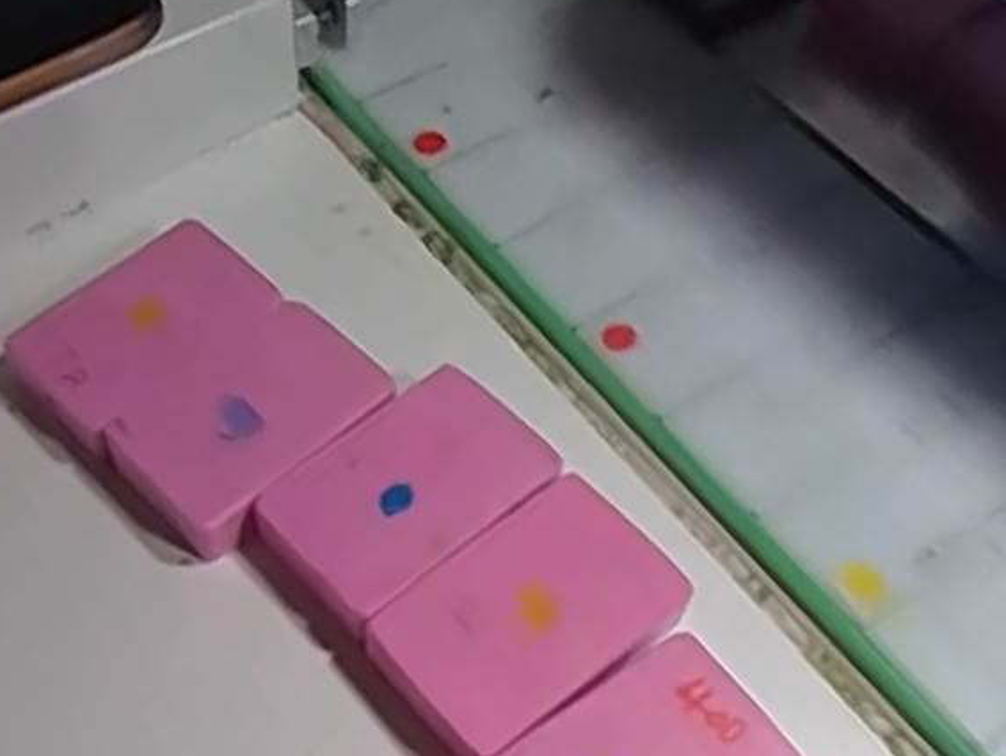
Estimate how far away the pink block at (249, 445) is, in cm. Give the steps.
Edges: (150, 509), (336, 328)
Physical size ≈ 6.9 cm
Size in pixels = sqrt((336 - 150)^2 + (509 - 328)^2) = 260 px
Focal length ≈ 1240 px
Depth = focal length * physical size / size in pixels = 1240 * 6.9 / 260 = 32.9 cm
